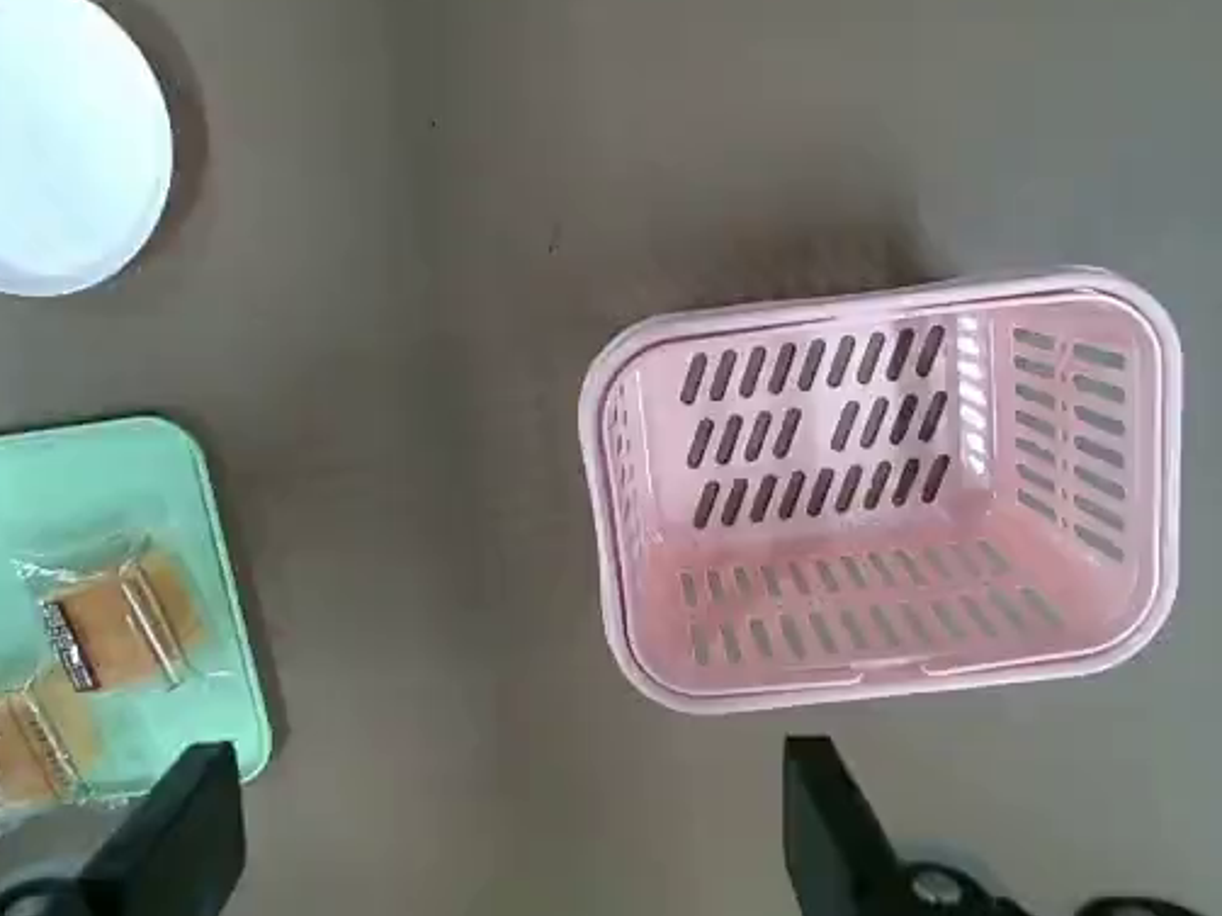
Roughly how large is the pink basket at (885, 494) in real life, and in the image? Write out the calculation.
Actual size ≈ 27.4 cm
Opposite edges: (595, 524), (1177, 462)
Size in pixels = √((1177 − 595)² + (524 − 462)²) = 585 px
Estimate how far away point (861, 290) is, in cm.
56.9
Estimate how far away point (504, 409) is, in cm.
59.5
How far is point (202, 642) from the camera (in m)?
0.640
